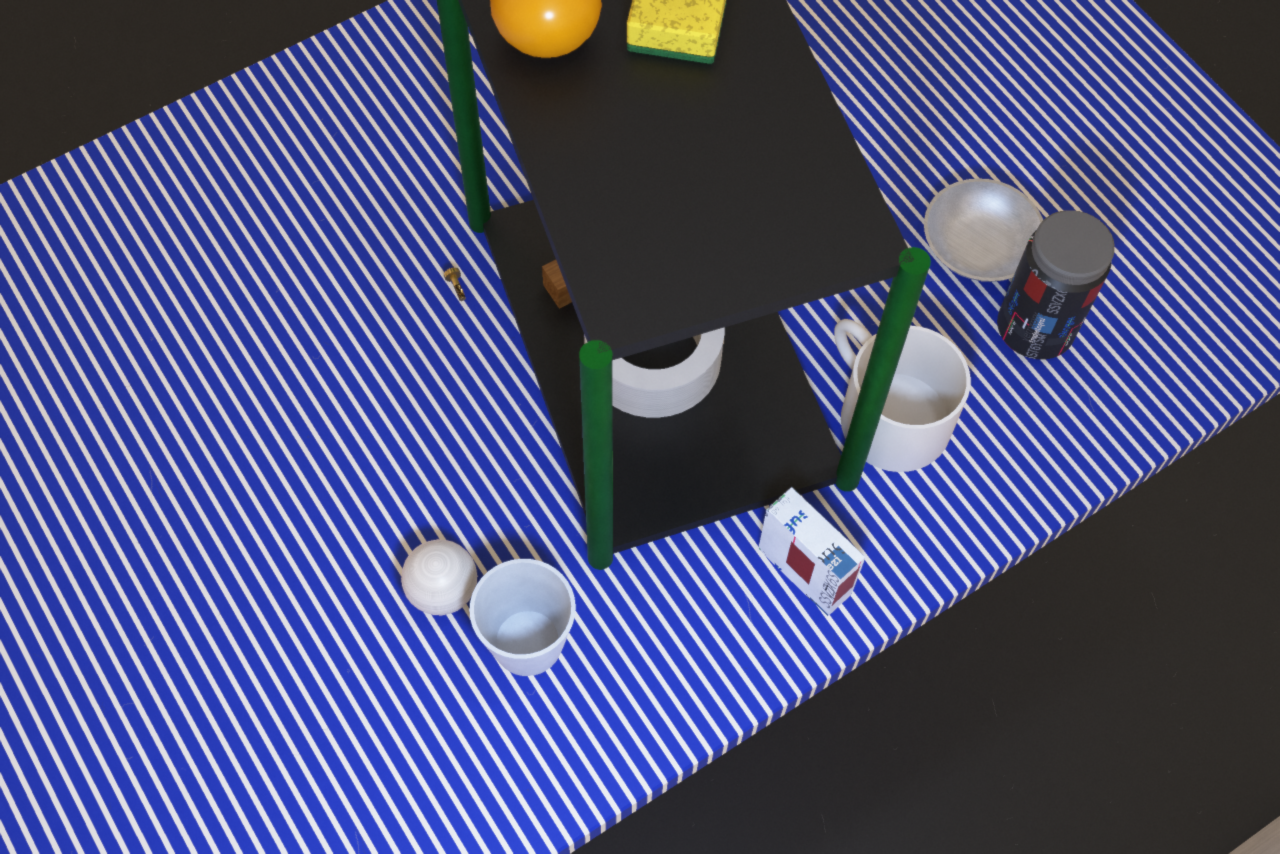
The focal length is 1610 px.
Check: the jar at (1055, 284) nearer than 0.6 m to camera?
No
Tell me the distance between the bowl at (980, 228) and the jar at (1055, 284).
0.17 m
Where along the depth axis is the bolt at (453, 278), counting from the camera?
1.35 m
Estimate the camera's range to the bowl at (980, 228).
1.39 m
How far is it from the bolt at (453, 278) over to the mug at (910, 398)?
0.39 m
